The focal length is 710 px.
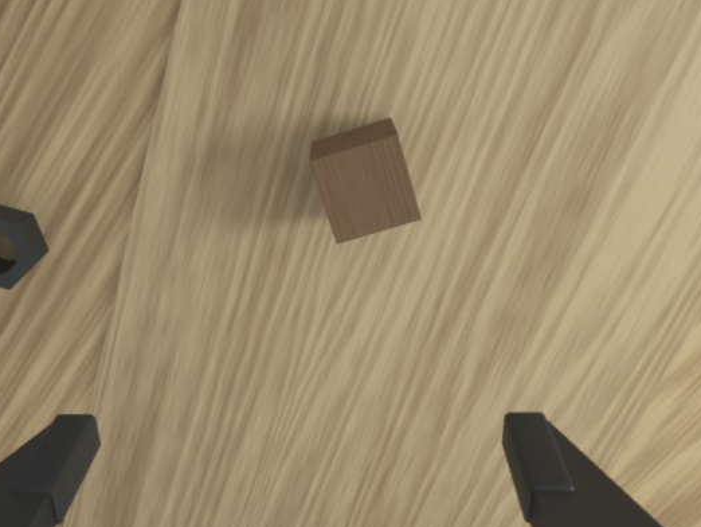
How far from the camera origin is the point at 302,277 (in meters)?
0.404

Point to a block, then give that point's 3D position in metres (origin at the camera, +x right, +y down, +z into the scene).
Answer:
(364, 180), at (0.007, -0.039, 0.340)

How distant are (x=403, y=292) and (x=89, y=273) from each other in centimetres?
17.9

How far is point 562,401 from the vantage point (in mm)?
439

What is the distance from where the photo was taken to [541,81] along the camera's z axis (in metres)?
0.367

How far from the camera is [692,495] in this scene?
0.473m

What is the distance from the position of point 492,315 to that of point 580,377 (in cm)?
7.2

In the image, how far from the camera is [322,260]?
0.401 m

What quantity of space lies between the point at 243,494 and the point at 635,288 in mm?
275

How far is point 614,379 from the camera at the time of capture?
43.5 cm

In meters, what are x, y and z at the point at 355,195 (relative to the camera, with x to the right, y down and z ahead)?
(0.002, -0.032, 0.342)

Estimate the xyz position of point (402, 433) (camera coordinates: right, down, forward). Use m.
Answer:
(0.033, 0.107, 0.446)

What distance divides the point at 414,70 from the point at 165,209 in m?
0.151

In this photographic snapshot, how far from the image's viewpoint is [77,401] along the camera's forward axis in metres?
0.434

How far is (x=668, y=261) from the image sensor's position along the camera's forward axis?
0.406 m
